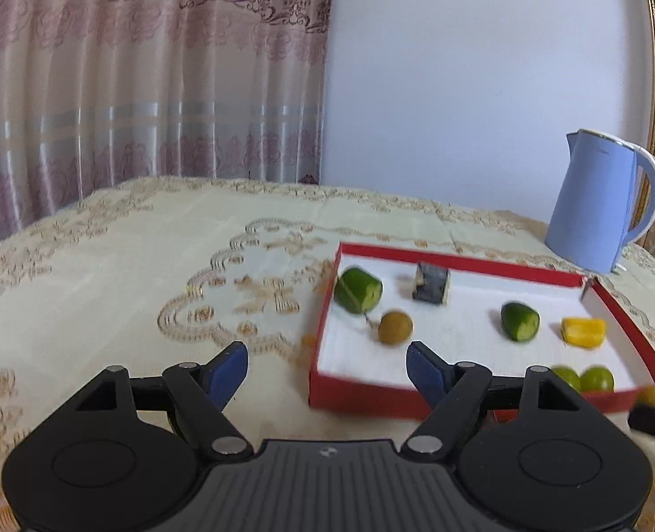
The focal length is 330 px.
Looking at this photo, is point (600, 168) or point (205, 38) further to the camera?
point (205, 38)

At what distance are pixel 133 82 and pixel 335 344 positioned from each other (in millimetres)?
880

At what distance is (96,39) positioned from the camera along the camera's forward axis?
0.535 m

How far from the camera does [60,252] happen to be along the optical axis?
0.332 meters

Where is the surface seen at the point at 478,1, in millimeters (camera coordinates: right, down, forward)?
(534, -939, 806)

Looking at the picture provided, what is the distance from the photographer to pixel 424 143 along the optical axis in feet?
3.796

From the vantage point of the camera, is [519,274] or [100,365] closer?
[100,365]

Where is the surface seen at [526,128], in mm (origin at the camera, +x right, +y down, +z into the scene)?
(687, -476, 934)

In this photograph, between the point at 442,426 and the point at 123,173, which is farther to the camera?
the point at 123,173

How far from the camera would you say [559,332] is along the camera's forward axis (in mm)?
273

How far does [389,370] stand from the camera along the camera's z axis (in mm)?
226

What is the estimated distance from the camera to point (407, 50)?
1035 mm

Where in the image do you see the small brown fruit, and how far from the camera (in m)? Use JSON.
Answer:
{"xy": [395, 326], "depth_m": 0.246}

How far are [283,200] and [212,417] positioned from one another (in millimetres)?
526

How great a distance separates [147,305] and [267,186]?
43.3 centimetres

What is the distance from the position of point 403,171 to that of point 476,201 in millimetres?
306

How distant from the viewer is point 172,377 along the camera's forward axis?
8.6 cm

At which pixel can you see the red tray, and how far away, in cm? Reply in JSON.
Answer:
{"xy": [357, 399], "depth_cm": 18.0}

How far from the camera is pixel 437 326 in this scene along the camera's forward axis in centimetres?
27.5
